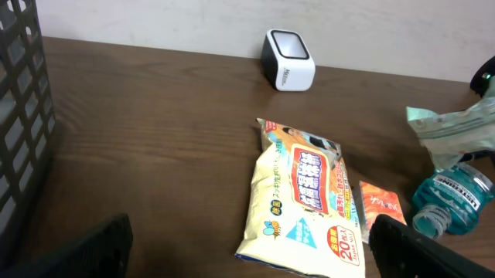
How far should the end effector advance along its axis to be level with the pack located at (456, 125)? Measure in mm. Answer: 156 mm or so.
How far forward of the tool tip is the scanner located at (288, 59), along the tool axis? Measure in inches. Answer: Around 16.8 in to go.
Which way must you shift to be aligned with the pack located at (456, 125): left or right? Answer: Right, as far as I can tell.
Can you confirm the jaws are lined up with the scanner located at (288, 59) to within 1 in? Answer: No
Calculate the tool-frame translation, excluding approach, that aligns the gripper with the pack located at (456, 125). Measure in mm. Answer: The gripper should go 205 mm to the right and 23 mm down.
